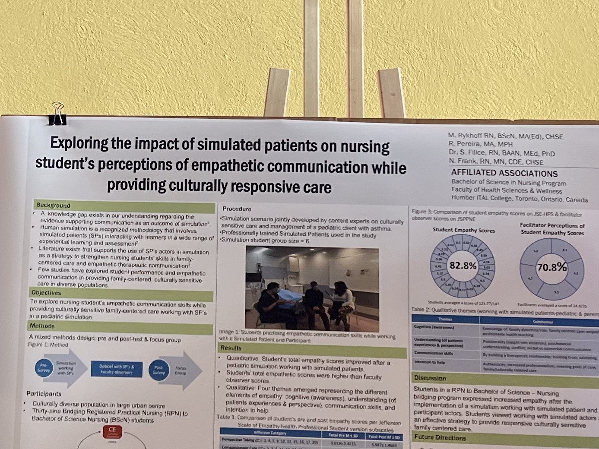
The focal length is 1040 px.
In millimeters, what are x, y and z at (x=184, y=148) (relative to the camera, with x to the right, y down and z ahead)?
(-168, -109, 1499)

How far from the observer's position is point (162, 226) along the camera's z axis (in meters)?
1.47

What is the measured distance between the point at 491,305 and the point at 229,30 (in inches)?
52.3

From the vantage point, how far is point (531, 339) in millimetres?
1489

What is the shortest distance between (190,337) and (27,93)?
1.33m

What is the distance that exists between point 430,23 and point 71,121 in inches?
52.7

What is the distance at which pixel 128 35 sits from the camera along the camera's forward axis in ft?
8.45

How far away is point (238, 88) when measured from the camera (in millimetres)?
2598

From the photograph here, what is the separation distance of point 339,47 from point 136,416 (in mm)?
1425

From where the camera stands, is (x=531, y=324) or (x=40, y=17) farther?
(x=40, y=17)

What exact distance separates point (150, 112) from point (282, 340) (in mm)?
1345

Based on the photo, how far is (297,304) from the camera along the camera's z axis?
147 cm

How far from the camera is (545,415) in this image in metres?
1.47

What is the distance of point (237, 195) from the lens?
1.49 meters

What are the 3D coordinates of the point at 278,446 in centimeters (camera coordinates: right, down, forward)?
(-3, 31, 144)

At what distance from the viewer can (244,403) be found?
4.74 ft

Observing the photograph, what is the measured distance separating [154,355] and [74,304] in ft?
0.45

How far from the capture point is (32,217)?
1.48 metres

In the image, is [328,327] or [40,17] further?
[40,17]

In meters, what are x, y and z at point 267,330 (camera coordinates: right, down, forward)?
(-0.05, 0.15, 1.46)
